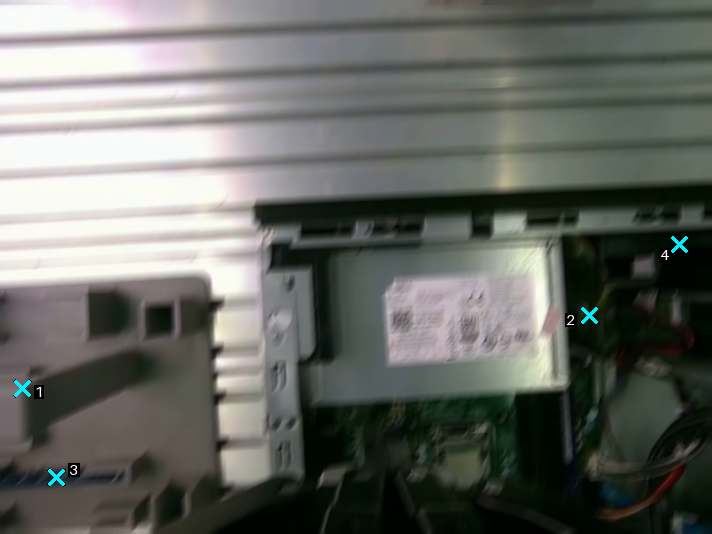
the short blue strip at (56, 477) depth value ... 35 centimeters
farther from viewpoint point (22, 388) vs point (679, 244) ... point (679, 244)
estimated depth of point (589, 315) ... 32 centimeters
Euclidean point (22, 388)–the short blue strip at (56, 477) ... 17 centimeters
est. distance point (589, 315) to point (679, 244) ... 7 centimeters
